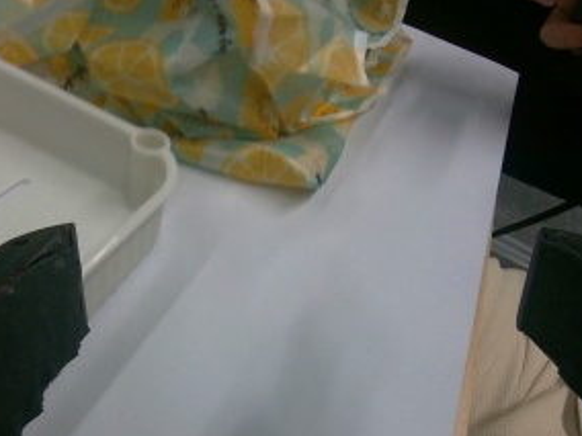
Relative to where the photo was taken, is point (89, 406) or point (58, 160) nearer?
point (89, 406)

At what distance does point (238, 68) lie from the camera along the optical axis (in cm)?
20.0

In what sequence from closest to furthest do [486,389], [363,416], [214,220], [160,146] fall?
[363,416]
[160,146]
[214,220]
[486,389]

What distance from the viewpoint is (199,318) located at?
0.176 metres

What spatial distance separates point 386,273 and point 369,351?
4.6 centimetres

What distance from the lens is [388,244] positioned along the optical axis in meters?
0.238

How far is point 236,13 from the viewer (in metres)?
0.180

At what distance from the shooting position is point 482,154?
0.330 meters

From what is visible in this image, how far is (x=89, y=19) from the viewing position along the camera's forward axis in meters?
0.205

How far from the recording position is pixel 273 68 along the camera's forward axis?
20.0cm

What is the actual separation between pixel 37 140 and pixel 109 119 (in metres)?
0.048

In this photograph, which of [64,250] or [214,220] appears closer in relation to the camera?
[64,250]

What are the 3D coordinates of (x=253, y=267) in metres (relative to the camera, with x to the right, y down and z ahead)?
(-0.018, 0.022, 0.202)

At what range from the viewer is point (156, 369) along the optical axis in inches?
6.18

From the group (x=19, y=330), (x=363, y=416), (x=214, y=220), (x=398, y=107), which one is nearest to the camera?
(x=19, y=330)

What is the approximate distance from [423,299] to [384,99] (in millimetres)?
186

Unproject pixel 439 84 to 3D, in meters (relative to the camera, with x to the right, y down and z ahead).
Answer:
(0.127, -0.115, 0.395)

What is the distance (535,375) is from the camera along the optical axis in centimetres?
27.8

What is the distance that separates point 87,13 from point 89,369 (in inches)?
6.33

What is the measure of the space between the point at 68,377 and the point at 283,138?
15.8 centimetres

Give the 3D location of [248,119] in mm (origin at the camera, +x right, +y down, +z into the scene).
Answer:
(-22, -50, 228)

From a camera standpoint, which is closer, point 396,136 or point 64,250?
point 64,250
